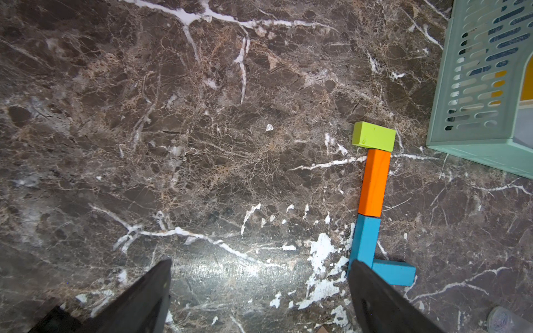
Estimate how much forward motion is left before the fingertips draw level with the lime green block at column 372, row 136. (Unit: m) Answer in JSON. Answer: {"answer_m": 0.187}
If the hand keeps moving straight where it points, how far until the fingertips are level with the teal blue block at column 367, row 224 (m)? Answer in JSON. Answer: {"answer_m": 0.140}
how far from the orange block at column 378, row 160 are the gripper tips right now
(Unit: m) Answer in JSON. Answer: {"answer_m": 0.245}
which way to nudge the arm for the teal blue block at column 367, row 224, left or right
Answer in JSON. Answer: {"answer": "right"}
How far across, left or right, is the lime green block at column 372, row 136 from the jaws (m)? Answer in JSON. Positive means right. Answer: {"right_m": 0.157}
